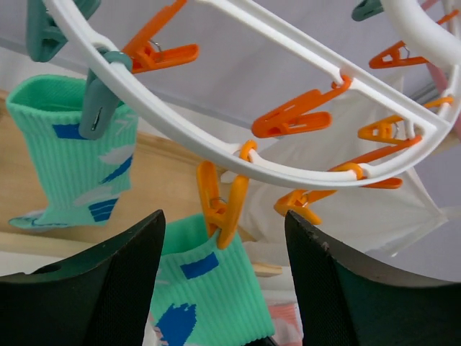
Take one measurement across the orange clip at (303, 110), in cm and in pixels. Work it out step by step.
Physical size ≈ 2.4 cm
Edges: (297, 97), (313, 130)
Size in pixels = √((313 - 297)² + (130 - 97)²) = 37 px
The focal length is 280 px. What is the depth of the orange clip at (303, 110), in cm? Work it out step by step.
Depth = focal length × physical size / size in pixels = 280 × 2.4 / 37 = 18.2 cm
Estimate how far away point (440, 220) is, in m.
0.291
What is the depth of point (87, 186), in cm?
25.6
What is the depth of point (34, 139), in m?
0.190
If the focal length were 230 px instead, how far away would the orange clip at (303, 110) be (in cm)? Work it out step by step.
Depth = focal length × physical size / size in pixels = 230 × 2.4 / 37 = 14.9 cm
